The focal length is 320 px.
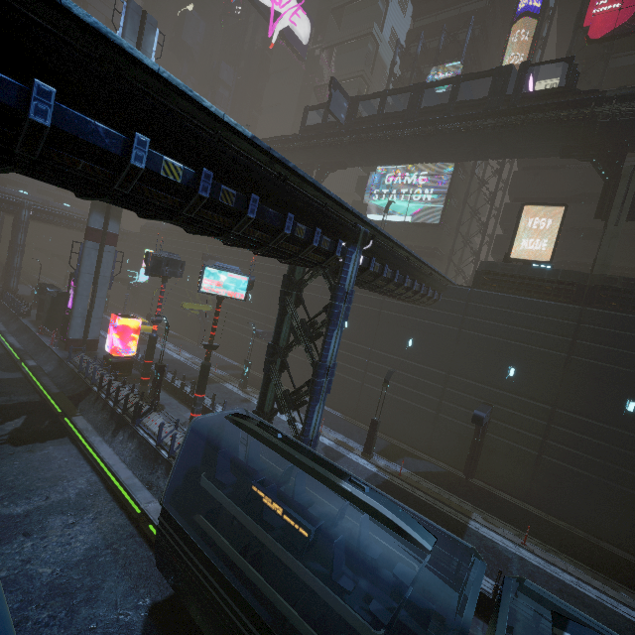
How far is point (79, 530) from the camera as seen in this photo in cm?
1152

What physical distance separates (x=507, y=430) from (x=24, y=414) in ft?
92.5

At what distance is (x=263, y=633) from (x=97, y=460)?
12.3 meters

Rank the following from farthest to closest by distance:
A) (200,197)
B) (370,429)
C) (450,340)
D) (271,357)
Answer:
(450,340) → (370,429) → (271,357) → (200,197)

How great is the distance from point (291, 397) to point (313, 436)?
175 centimetres

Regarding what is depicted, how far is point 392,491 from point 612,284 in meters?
16.7

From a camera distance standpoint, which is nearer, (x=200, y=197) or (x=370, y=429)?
(x=200, y=197)

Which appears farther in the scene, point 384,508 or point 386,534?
point 386,534

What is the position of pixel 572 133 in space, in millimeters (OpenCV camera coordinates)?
(16672, -12010, 20719)

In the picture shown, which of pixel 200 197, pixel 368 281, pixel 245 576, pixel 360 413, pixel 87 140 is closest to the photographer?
pixel 87 140

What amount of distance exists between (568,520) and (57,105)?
86.6 feet

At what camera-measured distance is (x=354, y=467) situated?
18250 millimetres

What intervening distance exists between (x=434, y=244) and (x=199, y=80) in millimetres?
61675

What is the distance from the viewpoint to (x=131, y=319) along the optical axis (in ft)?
112

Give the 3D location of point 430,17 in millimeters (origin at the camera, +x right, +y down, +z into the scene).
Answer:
(13212, -35213, 37250)

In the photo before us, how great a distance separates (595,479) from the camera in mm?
17047

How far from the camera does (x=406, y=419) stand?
23.4m

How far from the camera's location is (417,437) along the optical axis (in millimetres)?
22844

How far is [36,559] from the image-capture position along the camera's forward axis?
10.2 metres

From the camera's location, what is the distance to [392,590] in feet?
23.2

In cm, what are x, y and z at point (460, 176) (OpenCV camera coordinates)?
(1590, -1568, 3522)

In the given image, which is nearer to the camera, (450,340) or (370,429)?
(370,429)

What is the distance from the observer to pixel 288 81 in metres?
54.6
